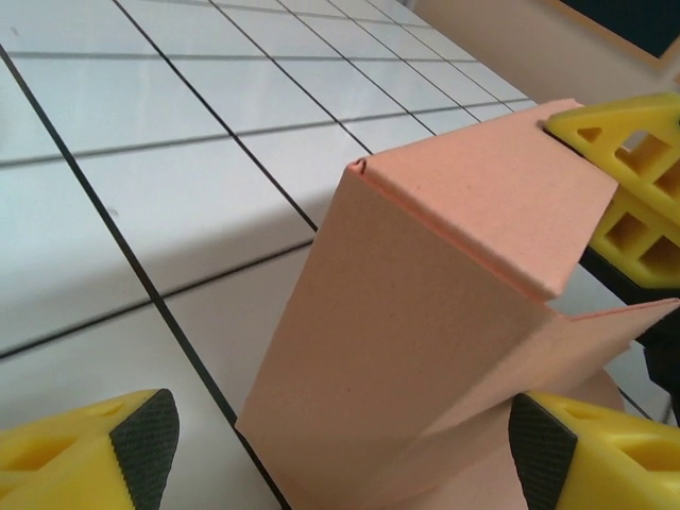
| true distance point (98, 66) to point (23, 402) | 23cm. |
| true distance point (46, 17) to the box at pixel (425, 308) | 36cm. |
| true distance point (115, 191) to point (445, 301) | 20cm. |
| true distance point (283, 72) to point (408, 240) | 34cm. |
